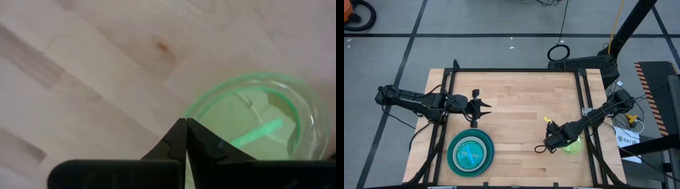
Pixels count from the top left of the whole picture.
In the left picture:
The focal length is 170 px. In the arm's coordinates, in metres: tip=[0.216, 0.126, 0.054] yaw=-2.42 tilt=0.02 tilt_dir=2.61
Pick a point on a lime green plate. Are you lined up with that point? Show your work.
Lime green plate: at (263, 118)
Where the gripper would land: (179, 89)
Gap right in the image ≈ 0.090 m
Gap up in the image ≈ -0.031 m
Image right, in the arm's axes = (cos(yaw), sin(yaw)) = (cos(-2.42), sin(-2.42)) = (-0.751, -0.661)
Image up, in the arm's axes = (-sin(yaw), cos(yaw)) = (0.661, -0.751)
Move = gap right × image right + gap up × image up = 0.090 × (-0.751, -0.661) + (-0.031) × (0.661, -0.751) = (-0.088, -0.036) m
Goal = tip + move = (0.216, 0.126) + (-0.088, -0.036) = (0.128, 0.090) m
Length of the move = √((-0.088)² + (-0.036)²) = 0.095 m
Lined up (within 0.02 m)? 0.095 ≥ 0.02, so no
